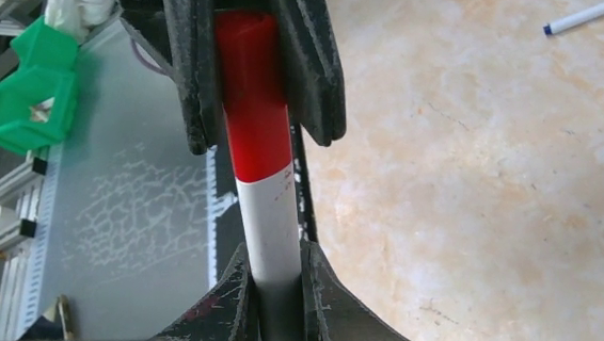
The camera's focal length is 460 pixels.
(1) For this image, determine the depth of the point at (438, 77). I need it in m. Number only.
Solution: 0.438
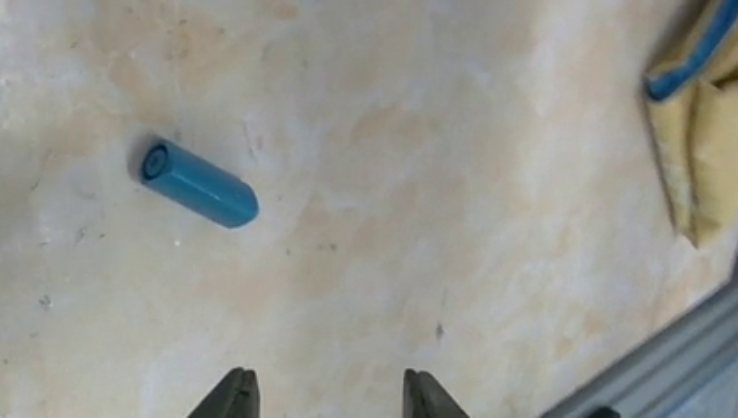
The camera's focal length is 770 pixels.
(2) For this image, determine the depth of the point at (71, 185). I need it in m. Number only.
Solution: 0.172
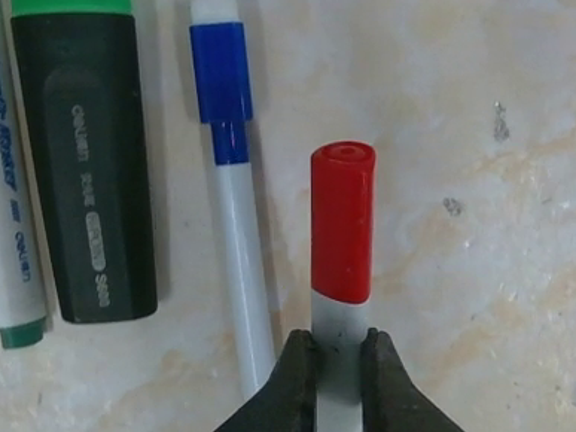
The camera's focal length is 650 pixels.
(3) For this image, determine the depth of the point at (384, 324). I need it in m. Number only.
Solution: 0.176
